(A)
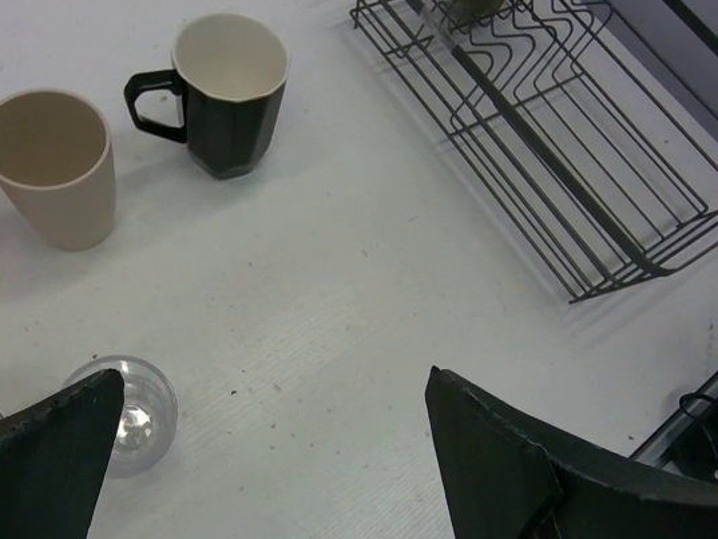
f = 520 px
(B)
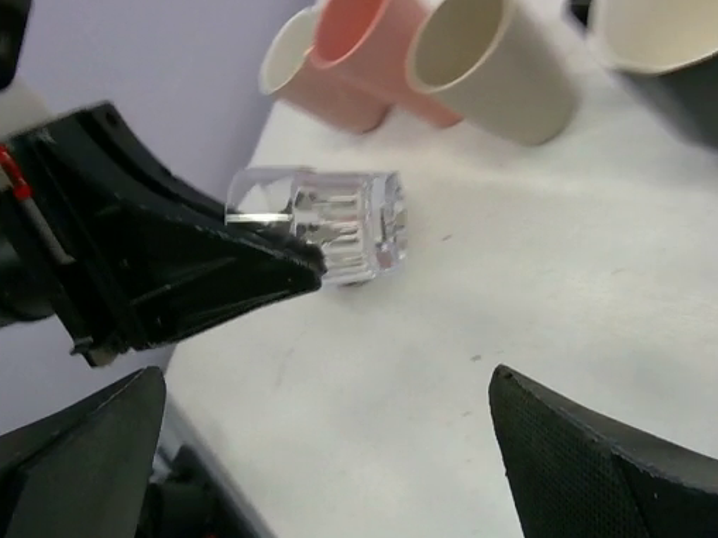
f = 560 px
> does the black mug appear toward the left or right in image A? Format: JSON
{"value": "left"}
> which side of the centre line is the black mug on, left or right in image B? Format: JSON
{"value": "right"}
